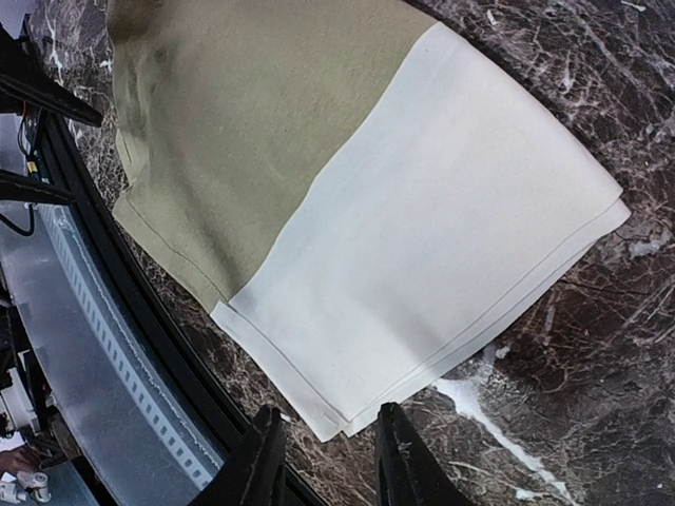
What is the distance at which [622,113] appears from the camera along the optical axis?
0.077m

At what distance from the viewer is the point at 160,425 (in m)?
0.246

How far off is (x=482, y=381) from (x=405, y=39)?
119mm

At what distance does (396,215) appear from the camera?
0.389 ft

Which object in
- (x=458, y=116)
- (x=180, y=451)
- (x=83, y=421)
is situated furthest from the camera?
(x=83, y=421)

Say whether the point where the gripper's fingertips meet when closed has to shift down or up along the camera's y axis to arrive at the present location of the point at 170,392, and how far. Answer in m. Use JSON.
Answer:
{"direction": "down", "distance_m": 0.047}

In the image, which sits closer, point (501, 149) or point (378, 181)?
point (501, 149)

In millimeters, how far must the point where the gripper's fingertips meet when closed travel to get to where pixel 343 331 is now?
49

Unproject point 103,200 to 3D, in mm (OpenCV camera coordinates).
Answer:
(-167, -39, 233)

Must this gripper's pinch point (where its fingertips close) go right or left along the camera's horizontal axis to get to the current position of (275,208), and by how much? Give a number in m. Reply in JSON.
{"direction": "left", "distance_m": 0.021}

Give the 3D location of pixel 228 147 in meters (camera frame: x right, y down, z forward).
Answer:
(-0.044, -0.047, 0.151)

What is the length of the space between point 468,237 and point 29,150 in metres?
0.480

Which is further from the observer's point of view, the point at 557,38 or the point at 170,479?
the point at 170,479

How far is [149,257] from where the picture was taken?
0.209m

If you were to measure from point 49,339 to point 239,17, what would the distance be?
0.507 m

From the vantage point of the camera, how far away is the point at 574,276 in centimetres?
9.5

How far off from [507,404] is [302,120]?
0.129m

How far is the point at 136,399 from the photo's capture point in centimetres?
26.2

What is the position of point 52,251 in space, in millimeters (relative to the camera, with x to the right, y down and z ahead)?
(-300, -2, 315)

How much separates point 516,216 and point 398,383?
0.247ft

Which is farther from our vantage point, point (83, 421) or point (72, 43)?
point (83, 421)

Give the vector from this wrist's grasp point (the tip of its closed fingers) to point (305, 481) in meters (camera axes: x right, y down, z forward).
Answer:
(-0.013, 0.075, 0.081)

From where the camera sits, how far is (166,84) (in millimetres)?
173

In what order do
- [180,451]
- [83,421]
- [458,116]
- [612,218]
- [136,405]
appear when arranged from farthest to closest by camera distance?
1. [83,421]
2. [136,405]
3. [180,451]
4. [458,116]
5. [612,218]

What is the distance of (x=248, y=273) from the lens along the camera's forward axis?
6.06 inches

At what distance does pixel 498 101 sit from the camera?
0.297 feet

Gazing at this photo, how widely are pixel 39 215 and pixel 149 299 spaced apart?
0.257 metres
